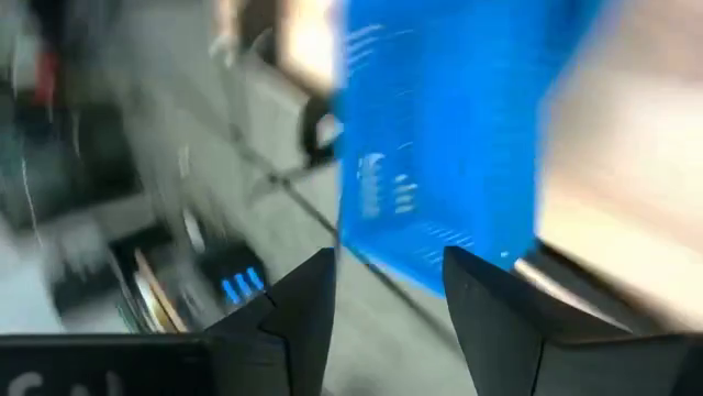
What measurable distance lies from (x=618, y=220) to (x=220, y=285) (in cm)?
321.6

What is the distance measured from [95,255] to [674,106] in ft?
13.881

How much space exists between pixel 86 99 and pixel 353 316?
3414 mm

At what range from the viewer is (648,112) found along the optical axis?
0.191 meters

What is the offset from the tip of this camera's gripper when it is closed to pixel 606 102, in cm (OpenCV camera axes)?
(13.5, -7.6, 9.3)

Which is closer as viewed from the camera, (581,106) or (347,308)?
(581,106)

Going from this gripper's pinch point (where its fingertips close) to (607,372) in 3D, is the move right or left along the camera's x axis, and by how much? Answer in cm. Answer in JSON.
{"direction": "right", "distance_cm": 2.2}

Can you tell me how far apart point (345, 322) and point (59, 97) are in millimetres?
3331

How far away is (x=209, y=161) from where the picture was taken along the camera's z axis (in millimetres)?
3169

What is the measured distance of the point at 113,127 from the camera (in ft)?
12.468

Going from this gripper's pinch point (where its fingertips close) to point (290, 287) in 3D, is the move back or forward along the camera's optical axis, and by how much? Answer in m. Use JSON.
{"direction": "back", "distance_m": 0.033}

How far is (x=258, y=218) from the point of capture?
288.7 centimetres

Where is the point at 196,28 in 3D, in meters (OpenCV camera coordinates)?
(-1.094, -1.196, 2.433)

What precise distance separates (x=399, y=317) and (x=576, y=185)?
5.921 ft

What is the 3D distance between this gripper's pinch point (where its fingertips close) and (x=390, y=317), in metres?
1.983

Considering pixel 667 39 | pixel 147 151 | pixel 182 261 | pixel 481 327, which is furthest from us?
pixel 147 151

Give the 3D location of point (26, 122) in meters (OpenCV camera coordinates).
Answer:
(-2.957, -0.713, 3.177)

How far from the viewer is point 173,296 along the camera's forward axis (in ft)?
10.974

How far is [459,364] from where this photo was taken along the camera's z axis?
1.700 metres

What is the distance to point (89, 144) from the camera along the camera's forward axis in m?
3.669

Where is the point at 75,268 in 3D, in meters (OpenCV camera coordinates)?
(-2.617, 0.627, 3.295)

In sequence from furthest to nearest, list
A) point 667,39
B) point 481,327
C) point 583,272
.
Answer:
point 583,272 → point 667,39 → point 481,327

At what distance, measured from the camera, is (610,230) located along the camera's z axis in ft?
0.741

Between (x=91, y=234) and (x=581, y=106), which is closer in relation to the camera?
(x=581, y=106)

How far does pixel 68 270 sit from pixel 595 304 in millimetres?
4176

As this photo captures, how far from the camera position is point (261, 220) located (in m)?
2.848

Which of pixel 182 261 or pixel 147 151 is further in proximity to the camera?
pixel 147 151
